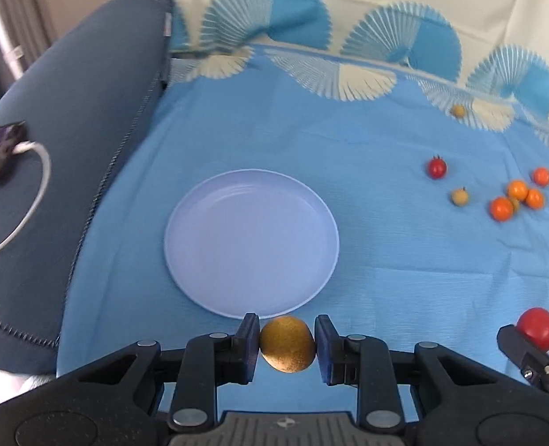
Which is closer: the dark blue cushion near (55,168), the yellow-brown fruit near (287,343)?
The yellow-brown fruit
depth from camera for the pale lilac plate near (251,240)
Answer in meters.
Approximately 0.368 m
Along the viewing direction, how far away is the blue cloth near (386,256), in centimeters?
Approximately 37.1 cm
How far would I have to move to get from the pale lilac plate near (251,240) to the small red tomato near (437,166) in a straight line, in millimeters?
Approximately 291 mm
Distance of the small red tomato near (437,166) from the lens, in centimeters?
Approximately 43.6 cm
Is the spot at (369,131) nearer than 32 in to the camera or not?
Yep
